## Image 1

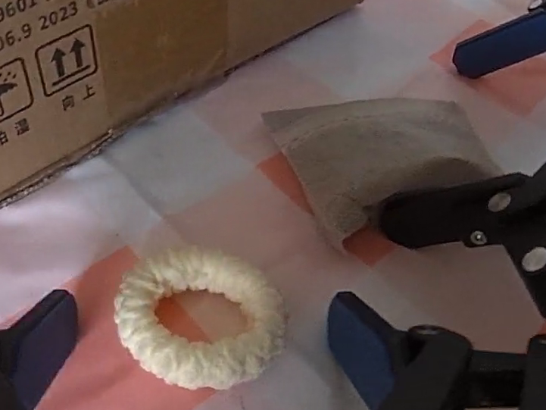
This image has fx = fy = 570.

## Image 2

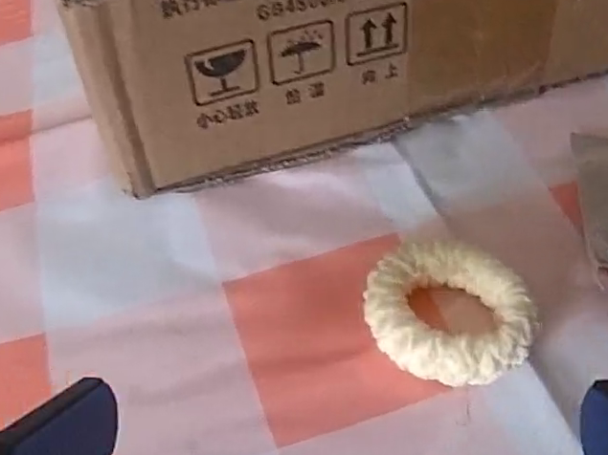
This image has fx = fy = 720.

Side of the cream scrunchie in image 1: left.
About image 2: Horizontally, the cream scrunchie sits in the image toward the right.
